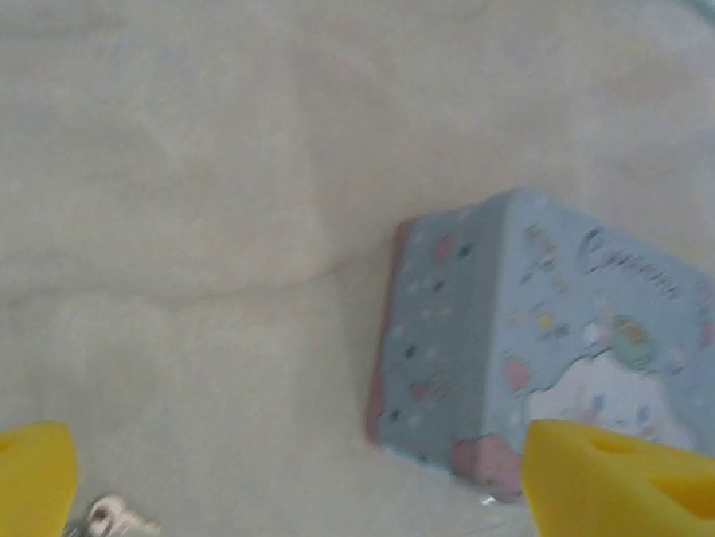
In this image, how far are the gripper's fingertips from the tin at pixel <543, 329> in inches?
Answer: 6.5
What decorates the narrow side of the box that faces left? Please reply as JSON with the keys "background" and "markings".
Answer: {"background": "blue", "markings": ["dark stars", "white dots", "pink shapes"]}
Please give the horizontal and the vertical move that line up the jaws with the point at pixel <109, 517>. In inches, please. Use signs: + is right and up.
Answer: [-2.9, -4.4]
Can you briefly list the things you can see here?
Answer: Decorated blue box, small metal object, yellow gripper fingers, pale surface
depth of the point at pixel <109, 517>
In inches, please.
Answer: 8.0
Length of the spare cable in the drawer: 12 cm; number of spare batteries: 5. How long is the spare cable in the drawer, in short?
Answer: 12 cm
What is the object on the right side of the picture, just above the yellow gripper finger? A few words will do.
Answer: A light blue box with a cartoon character
